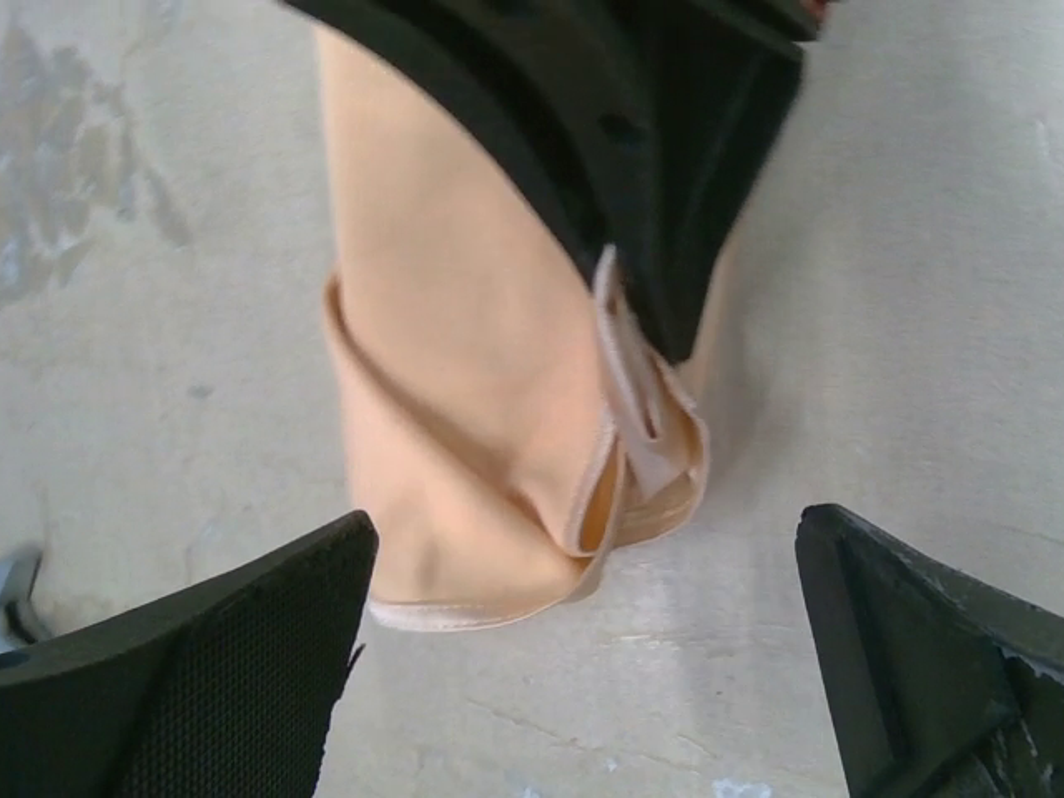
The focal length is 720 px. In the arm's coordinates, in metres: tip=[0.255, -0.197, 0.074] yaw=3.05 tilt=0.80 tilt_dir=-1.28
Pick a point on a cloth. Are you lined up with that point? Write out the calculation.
Cloth: at (527, 431)
Spot straight below the gripper: (661, 485)
Gap right in the picture ~ -0.043 m
Gap up in the picture ~ 0.011 m
Picture right, in the arm's axes = (cos(yaw), sin(yaw)) = (cos(3.05), sin(3.05)) = (-0.996, 0.091)
Picture up, in the arm's axes = (-sin(yaw), cos(yaw)) = (-0.091, -0.996)
Move = gap right * picture right + gap up * picture up = -0.043 * (-0.996, 0.091) + 0.011 * (-0.091, -0.996) = (0.042, -0.015) m
Target = tip + move = (0.255, -0.197) + (0.042, -0.015) = (0.297, -0.212) m
Distance to move = sqrt(0.042**2 + (-0.015)**2) = 0.045 m
Lined up (within 0.02 m)? 0.045 >= 0.02, so no
